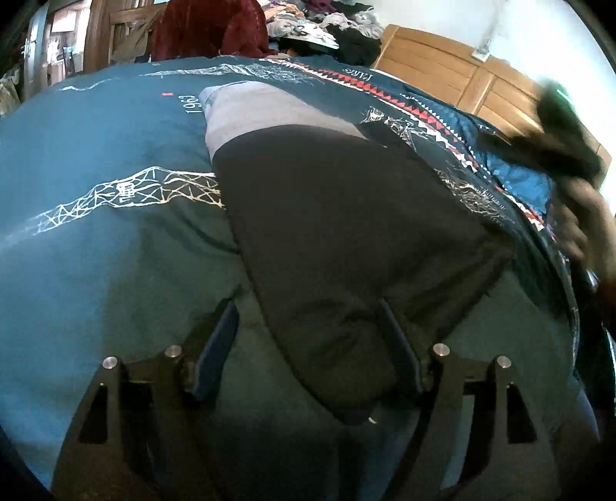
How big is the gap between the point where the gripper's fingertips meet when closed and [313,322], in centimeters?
2.8

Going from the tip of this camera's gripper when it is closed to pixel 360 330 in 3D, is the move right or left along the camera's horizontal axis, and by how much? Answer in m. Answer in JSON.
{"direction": "right", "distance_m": 0.027}

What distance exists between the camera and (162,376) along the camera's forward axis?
0.184ft

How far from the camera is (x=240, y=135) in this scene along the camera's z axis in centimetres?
17.3

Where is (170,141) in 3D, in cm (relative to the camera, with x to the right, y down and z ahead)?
(-13.2, -10.5, 19.5)

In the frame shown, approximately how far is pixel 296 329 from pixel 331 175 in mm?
106

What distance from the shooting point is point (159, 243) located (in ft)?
0.368

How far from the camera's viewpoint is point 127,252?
0.331 feet

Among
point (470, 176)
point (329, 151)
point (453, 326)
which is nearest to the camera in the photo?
point (453, 326)

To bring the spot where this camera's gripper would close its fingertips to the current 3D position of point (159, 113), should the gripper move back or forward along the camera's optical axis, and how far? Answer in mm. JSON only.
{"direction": "forward", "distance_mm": 107}

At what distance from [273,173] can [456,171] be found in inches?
15.37

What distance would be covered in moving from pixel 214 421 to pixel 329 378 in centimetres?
5.1

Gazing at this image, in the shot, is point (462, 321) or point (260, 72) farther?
point (260, 72)

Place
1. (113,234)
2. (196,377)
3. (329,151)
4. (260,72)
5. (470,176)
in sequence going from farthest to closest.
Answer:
(260,72) > (470,176) > (329,151) > (113,234) > (196,377)

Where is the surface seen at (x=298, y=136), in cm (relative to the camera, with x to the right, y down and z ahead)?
(-0.3, -9.0, 17.9)

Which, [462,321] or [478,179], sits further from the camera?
[478,179]

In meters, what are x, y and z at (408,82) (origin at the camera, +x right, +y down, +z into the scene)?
(0.574, -0.892, 0.974)

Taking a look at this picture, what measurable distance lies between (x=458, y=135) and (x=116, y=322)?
0.777 metres

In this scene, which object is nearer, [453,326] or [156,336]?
[156,336]

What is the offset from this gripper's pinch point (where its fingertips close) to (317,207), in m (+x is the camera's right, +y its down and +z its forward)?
(0.009, -0.059, 0.011)

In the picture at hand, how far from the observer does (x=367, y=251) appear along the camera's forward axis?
133mm

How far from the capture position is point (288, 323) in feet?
0.338

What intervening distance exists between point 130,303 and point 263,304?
6.4cm

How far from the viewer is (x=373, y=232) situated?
14.1cm

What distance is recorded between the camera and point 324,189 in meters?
0.151

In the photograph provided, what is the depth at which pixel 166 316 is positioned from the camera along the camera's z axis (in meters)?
0.088
